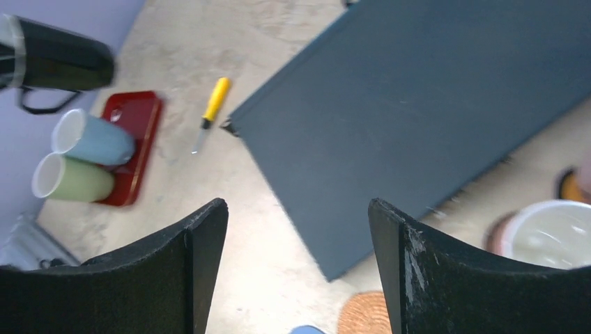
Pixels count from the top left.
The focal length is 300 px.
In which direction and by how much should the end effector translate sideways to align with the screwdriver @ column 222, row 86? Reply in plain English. I need to move sideways to line up with the screwdriver @ column 222, row 86, and the move is 0.137 metres left.
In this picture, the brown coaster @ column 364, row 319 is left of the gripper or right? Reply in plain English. In this image, the brown coaster @ column 364, row 319 sits on the gripper's right.
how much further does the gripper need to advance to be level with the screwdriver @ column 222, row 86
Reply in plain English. The axial distance from the jaws to the screwdriver @ column 222, row 86 is 0.369 metres.
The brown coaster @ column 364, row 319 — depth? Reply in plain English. The picture puts the brown coaster @ column 364, row 319 at a depth of 0.356 metres.
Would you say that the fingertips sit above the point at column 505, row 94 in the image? No.
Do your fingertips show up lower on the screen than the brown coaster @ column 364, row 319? No.
